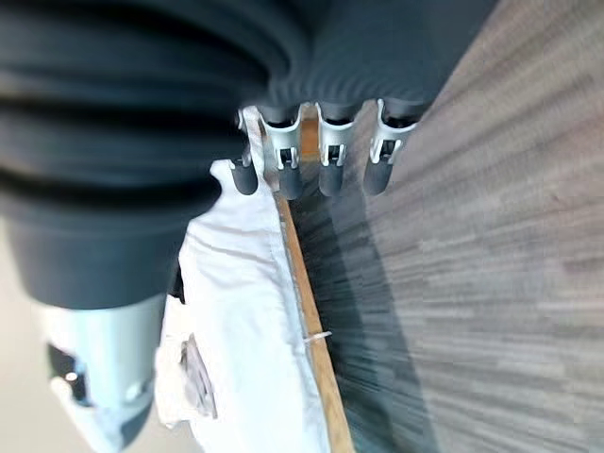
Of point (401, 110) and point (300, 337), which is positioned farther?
point (300, 337)

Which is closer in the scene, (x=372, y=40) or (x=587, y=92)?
(x=372, y=40)

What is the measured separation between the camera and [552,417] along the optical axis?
59.6 centimetres

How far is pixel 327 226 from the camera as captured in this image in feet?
3.721

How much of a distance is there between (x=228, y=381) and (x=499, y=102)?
0.801 metres

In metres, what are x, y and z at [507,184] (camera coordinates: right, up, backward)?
(0.430, 0.109, -0.586)

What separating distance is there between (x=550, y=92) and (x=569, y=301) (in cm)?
37.0

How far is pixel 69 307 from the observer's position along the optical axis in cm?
7.8

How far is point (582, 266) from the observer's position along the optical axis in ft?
1.675

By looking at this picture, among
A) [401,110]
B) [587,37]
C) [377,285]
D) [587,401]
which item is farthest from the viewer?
[377,285]

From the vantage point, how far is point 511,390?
2.169 feet

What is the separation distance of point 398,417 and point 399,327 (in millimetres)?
348

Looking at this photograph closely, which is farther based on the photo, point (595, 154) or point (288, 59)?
point (595, 154)

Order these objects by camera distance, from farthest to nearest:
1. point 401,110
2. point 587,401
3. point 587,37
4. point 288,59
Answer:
point 587,401 > point 587,37 > point 401,110 > point 288,59

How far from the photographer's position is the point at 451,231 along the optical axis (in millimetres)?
709

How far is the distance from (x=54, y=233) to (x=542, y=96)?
702 mm

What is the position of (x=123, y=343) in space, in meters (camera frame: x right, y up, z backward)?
(-0.050, -0.031, -0.091)

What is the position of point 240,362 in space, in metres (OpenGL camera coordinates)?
(-0.111, -0.285, -0.693)

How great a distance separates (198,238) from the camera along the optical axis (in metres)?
0.689

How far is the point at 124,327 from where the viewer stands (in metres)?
0.088

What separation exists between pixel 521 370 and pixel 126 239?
829 mm

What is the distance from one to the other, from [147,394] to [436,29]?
17.6cm

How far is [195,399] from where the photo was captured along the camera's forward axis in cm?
80.7
